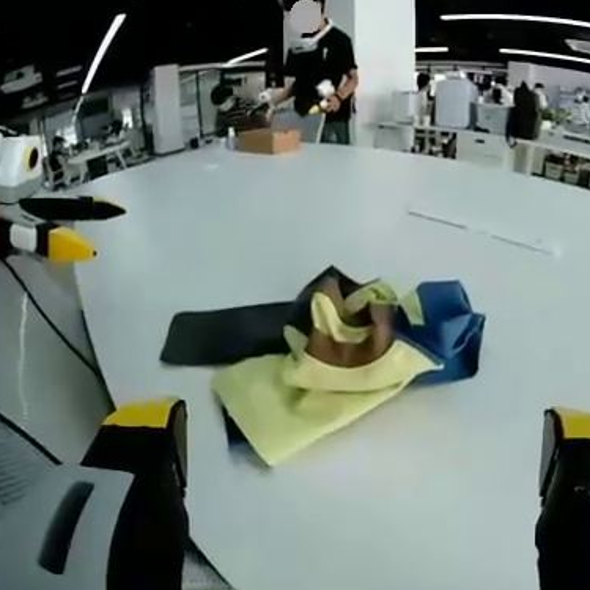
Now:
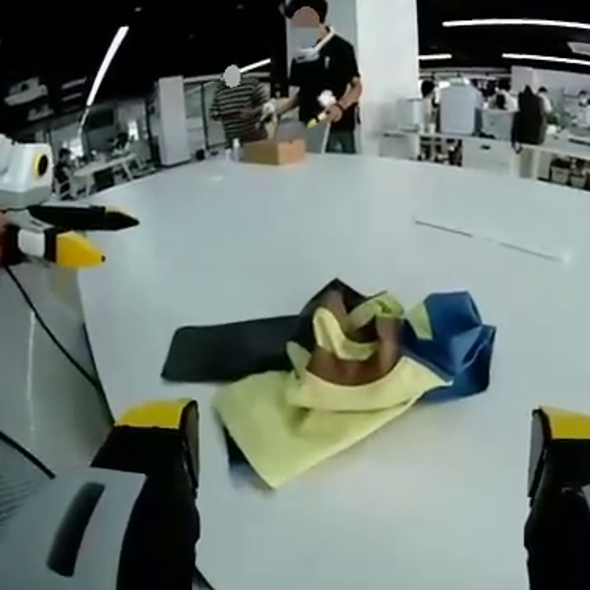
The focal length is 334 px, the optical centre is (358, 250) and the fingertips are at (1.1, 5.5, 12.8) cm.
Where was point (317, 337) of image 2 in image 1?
[314, 320]
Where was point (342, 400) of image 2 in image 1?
[338, 381]
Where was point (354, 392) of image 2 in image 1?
[350, 373]
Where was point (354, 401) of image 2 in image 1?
[349, 382]
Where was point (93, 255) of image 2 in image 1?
[84, 250]
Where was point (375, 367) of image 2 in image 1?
[369, 350]
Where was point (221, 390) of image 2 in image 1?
[219, 373]
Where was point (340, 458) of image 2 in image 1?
[335, 437]
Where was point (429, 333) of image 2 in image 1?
[421, 319]
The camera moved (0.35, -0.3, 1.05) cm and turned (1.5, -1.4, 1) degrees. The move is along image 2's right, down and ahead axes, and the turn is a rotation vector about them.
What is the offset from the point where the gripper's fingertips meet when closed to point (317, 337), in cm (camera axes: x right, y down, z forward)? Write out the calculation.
Match in image 1: (314, 320)
Lens distortion: small
Corrected for the turn = (314, 320) rotated by (-1.5, 1.4, -1) degrees = (323, 330)
Disparity in y = 330 - 337 = -7 px, too small to triangulate
Depth ≈ 23.3 cm
Right of the camera ≈ -3.0 cm
Down from the camera ≈ 6.2 cm
Offset = (right, down, depth) - fingertips = (-3.0, 6.2, 23.3) - (1.1, 5.5, 12.8) = (-4.1, 0.7, 10.5) cm
Would the fingertips close on that exact spot? no
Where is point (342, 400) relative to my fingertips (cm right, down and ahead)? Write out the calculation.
Match in image 1: (338, 381)
Lens distortion: small
Corrected for the turn = (338, 381) rotated by (-1.5, 1.4, -1) degrees = (348, 391)
Disparity in y = 391 - 400 = -9 px, too small to triangulate
Depth ≈ 21.5 cm
Right of the camera ≈ -1.2 cm
Down from the camera ≈ 10.4 cm
Offset = (right, down, depth) - fingertips = (-1.2, 10.4, 21.5) - (1.1, 5.5, 12.8) = (-2.3, 4.9, 8.7) cm
Would the fingertips close on that exact spot? no
